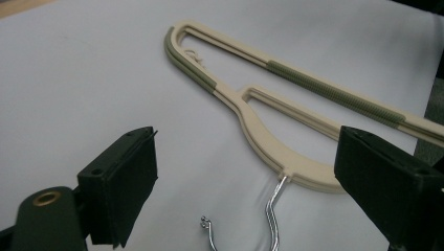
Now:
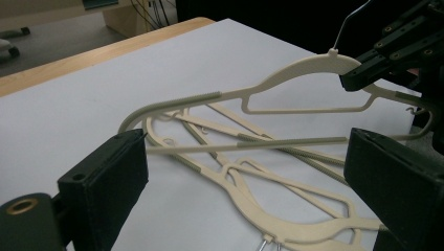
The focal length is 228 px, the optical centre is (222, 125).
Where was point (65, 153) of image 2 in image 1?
[33, 95]
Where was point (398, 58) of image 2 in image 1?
moved
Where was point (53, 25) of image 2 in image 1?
out of view
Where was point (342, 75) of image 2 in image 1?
moved
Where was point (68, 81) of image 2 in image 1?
[31, 16]
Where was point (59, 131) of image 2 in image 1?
[23, 72]
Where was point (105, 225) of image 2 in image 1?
on the gripper
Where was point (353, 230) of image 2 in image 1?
hidden
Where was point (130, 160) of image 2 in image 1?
on the gripper
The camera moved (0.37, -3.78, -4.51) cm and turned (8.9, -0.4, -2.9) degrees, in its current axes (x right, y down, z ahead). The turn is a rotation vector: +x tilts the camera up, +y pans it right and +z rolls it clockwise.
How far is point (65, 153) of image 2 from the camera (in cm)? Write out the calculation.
Match in image 1: (33, 95)
Lens distortion: small
Corrected for the turn = (33, 95) rotated by (-8.9, 0.4, 2.9) degrees = (39, 121)
Shift in y = 121 - 153 = -32 px
Pixels from centre = 121 - 125 = -4 px
Depth = (focal length * move down - pixels from centre * move ahead) / shift = (228 * (-3.78) - (-4) * (-4.51)) / (-32) = (-861.84 - 18.04) / (-32) = -879.88 / (-32) = 27.5 cm
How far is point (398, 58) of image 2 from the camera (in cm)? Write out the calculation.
Match in image 1: it moved, so can't triangulate
Depth by eye ~ 20.5 cm
